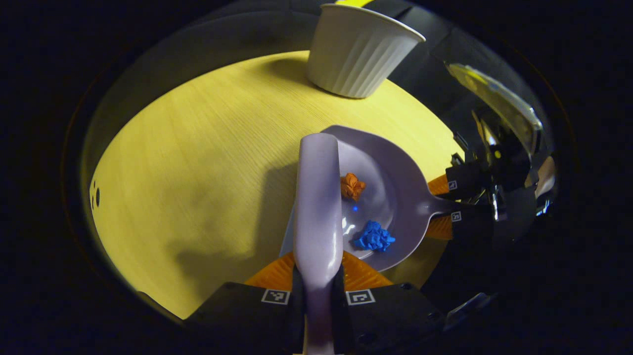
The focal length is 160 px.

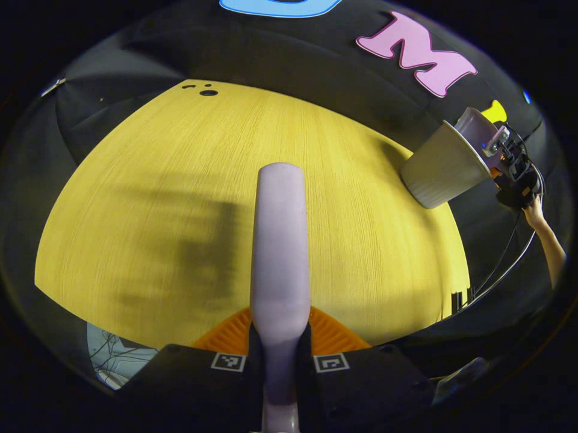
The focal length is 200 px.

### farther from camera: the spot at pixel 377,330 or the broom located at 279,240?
The spot at pixel 377,330

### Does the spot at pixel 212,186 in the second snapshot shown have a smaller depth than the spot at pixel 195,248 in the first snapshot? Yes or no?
No

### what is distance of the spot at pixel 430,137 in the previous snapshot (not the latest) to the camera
0.334 meters

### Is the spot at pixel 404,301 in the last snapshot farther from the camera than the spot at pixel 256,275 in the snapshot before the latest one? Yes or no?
Yes

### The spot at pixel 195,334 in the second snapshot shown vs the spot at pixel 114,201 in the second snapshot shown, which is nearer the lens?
The spot at pixel 195,334 in the second snapshot shown

